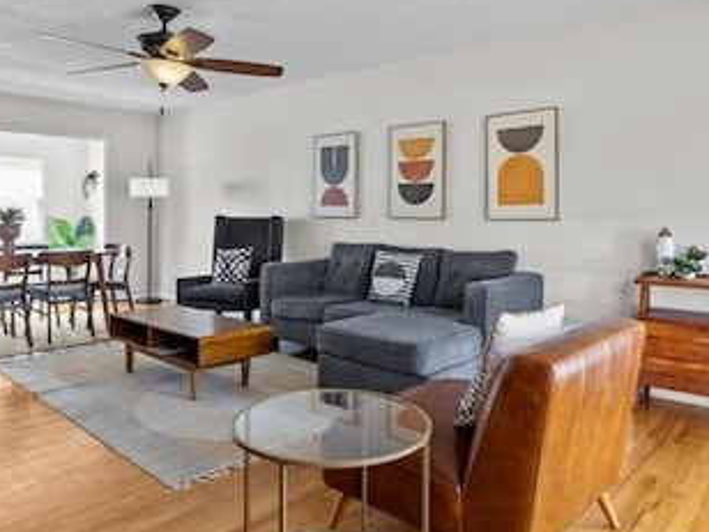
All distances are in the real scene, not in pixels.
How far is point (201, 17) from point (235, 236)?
2.61 meters

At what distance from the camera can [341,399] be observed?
7.22 feet

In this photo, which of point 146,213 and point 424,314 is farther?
point 146,213

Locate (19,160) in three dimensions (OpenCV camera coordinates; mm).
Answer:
(-4770, -1528, 8516)

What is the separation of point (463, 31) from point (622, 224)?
1.72m

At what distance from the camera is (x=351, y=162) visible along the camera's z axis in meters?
5.55

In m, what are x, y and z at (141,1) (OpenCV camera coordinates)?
(-1.29, -1.60, 3.55)

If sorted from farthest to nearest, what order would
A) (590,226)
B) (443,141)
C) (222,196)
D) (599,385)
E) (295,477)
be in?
(222,196) > (443,141) > (590,226) > (295,477) > (599,385)

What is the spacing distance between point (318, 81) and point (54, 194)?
203 inches

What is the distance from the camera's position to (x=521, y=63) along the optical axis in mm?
4403

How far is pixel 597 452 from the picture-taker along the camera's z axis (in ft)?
6.59

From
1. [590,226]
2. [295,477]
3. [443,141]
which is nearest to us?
[295,477]

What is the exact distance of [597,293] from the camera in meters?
4.16

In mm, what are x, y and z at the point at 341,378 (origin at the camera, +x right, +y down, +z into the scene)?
(-80, 661, 3732)

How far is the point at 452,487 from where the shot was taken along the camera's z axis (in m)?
1.84

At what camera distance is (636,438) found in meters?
3.25

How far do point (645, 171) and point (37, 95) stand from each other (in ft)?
19.6

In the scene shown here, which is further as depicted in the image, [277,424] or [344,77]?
[344,77]

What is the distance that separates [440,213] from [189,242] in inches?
147

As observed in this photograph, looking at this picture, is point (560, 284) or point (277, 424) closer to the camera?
point (277, 424)

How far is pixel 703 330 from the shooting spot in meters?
3.34

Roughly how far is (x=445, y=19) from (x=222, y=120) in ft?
11.7

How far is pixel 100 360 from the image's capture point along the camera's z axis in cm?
449
